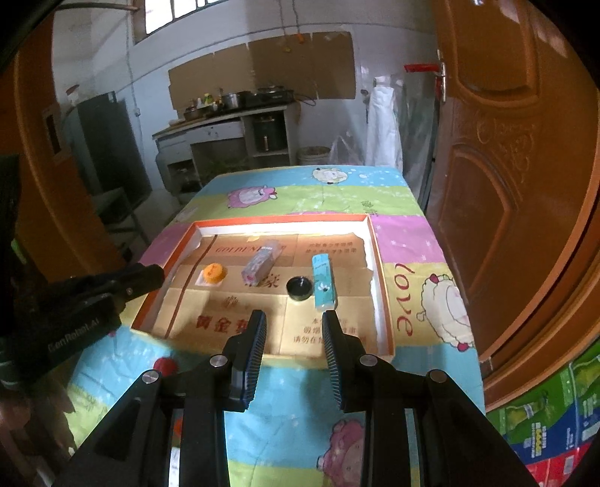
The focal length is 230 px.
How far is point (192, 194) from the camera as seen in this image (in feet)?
6.525

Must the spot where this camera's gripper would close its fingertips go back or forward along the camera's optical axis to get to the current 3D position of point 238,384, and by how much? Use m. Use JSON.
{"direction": "back", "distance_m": 0.059}

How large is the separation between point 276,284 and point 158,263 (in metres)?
0.233

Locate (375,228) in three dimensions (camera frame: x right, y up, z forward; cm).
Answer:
(13.2, 4.7, 36.9)

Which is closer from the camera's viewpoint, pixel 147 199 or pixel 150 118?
pixel 150 118

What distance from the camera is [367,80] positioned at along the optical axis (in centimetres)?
149.7

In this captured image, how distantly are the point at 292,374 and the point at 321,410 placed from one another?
4.8 cm

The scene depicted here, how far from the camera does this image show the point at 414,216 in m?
0.388

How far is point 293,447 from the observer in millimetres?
153

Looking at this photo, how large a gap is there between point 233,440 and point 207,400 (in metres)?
0.164

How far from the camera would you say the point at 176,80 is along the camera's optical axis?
1604 millimetres

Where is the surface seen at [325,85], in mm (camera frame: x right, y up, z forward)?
(256, 1472, 1579)

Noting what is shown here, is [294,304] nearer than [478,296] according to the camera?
Yes

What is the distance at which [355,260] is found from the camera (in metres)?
0.311

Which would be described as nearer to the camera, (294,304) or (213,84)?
(294,304)

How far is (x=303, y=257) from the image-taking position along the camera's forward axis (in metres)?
0.327

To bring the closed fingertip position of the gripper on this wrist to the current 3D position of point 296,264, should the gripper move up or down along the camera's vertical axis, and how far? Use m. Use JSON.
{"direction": "up", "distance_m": 0.026}

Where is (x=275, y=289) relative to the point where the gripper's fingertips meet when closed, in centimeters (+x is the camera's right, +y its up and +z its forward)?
(-2.7, -0.4, 15.7)

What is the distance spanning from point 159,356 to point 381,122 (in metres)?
1.442

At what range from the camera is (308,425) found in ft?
0.552

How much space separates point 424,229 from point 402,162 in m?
1.348

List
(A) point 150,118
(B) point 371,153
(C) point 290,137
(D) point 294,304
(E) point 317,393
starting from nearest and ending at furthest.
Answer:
(E) point 317,393
(D) point 294,304
(B) point 371,153
(C) point 290,137
(A) point 150,118

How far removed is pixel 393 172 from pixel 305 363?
21.25 inches

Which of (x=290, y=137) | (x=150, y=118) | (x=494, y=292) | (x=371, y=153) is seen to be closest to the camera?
(x=494, y=292)

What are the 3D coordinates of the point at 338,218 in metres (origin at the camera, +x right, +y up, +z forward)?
(0.066, 0.059, 0.351)

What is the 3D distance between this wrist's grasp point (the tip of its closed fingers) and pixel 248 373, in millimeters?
58

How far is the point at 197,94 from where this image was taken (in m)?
1.723
